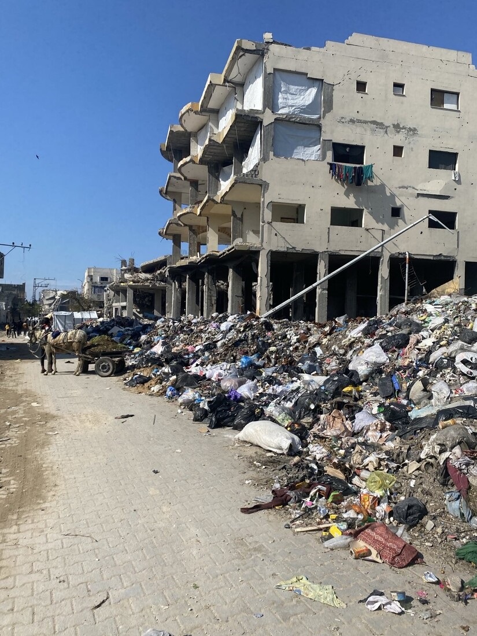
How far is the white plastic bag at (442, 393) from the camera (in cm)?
614.1
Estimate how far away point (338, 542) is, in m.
3.611
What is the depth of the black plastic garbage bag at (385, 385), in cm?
712.5
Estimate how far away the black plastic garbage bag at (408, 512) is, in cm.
390.6
